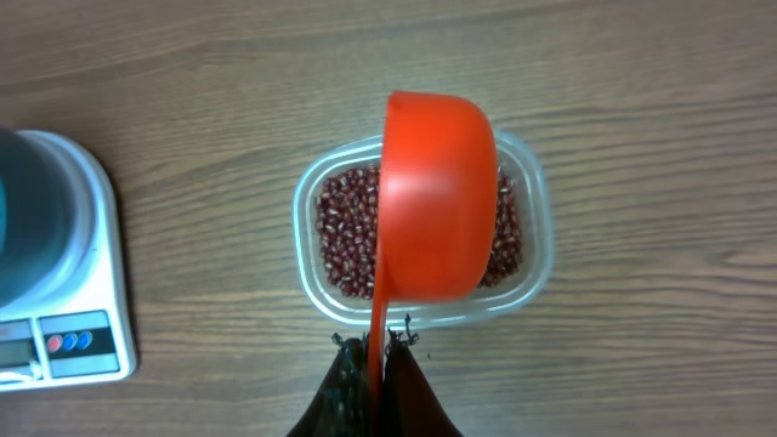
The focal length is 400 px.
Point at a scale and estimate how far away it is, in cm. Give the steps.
Location: (66, 335)
Edge pixels: (67, 140), (67, 385)
Apparent size = 385 - 140 = 245 px
Actual size ~ 20.9 cm
Depth = focal length * actual size / apparent size = 400 * 20.9 / 245 = 34.1 cm
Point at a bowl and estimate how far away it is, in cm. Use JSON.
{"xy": [500, 299], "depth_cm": 24.0}
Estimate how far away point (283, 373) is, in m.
0.326
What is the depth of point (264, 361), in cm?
32.8
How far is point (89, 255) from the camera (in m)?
0.323
